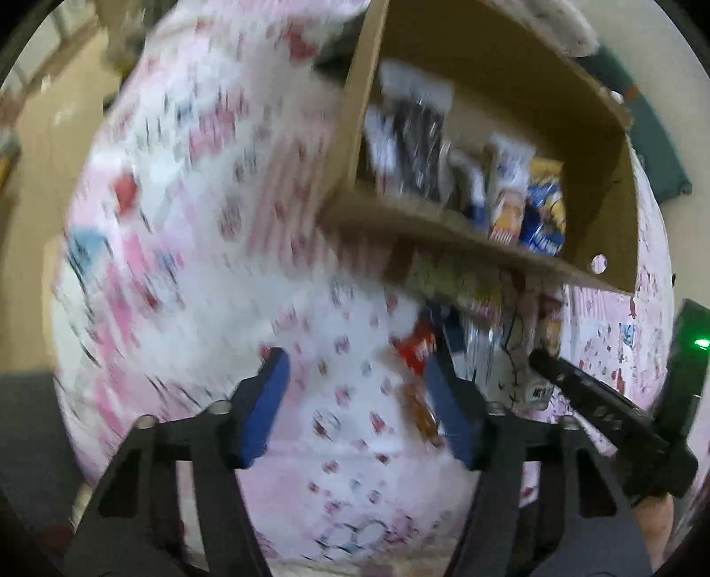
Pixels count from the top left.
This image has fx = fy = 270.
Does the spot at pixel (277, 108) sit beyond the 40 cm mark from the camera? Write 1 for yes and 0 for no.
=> 0
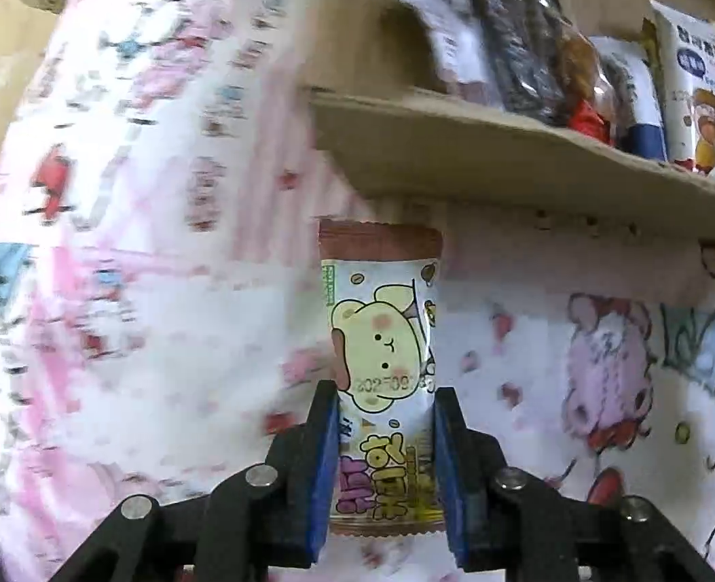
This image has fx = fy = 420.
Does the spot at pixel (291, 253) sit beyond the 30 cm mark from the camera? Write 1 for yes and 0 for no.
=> 0
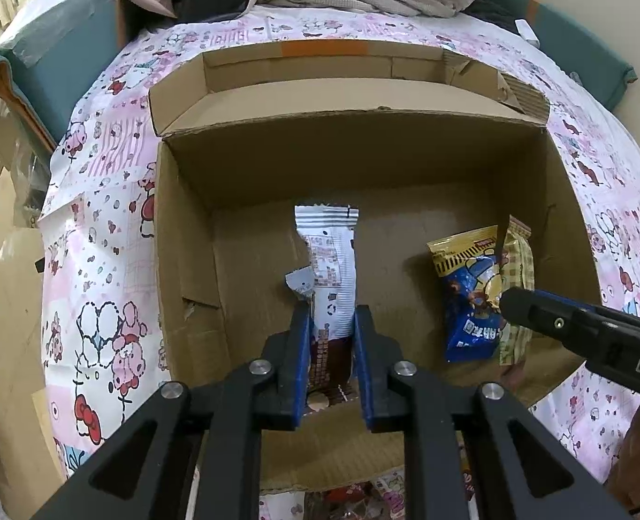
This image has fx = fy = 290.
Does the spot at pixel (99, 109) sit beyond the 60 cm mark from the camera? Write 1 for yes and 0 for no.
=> 0
